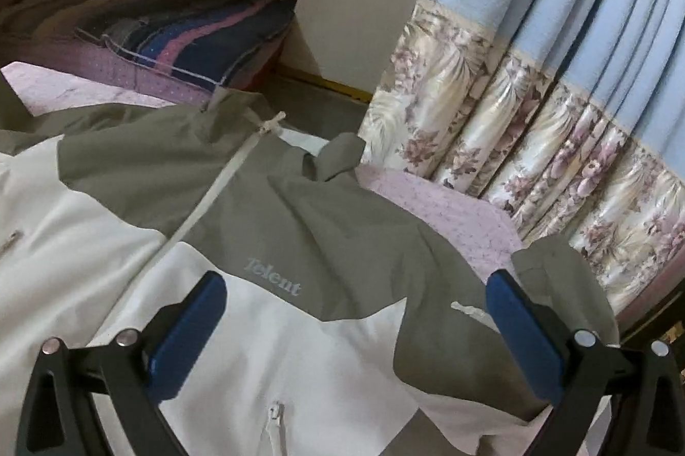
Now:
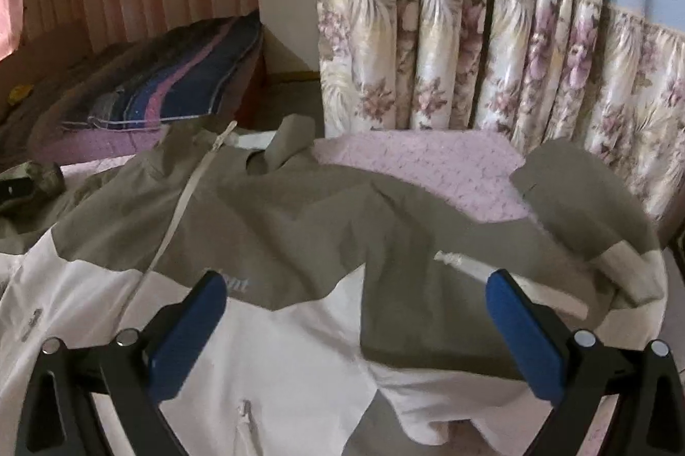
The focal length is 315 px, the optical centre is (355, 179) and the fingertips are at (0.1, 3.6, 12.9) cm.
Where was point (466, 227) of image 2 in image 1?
[478, 286]
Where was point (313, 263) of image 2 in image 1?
[363, 284]
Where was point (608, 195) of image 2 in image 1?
[591, 291]
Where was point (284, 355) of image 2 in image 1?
[327, 365]
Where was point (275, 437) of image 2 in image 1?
[304, 441]
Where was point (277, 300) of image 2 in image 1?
[326, 311]
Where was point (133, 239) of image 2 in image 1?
[159, 194]
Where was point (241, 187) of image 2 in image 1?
[291, 184]
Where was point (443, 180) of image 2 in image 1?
[458, 239]
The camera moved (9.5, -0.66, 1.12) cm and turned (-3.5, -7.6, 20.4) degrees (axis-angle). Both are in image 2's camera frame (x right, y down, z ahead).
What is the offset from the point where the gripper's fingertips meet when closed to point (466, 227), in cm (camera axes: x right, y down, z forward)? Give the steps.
In image 1: (478, 286)
Lens distortion: too large to triangulate
Estimated depth ≈ 25.7 cm
Right of the camera ≈ 9.6 cm
Down from the camera ≈ 4.2 cm
Offset = (right, down, depth) − fingertips = (9.6, 4.2, 25.7) − (0.1, 3.6, 12.9) = (9.5, 0.6, 12.8) cm
Is that point where the fingertips would close? no
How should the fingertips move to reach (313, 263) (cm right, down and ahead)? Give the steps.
In image 1: (363, 284)
Lens distortion: small
Corrected for the turn = (363, 284) rotated by (3.5, 7.6, -20.4) degrees = (437, 249)
Parallax in x = 437 − 313 = 124 px
Pixels from centre = 437 − 355 = 82 px
Depth = (focal length × move right − pixels from centre × move ahead) ÷ parallax = (315 × 9.5 − 82 × 1.12) ÷ 124 = (2992.5 − 91.84) ÷ 124 = 2900.66 ÷ 124 = 23.4 cm
Right of the camera ≈ -3.2 cm
Down from the camera ≈ 6.5 cm
Offset = (right, down, depth) − fingertips = (-3.2, 6.5, 23.4) − (0.1, 3.6, 12.9) = (-3.3, 2.9, 10.5) cm
Is that point where the fingertips would close? no
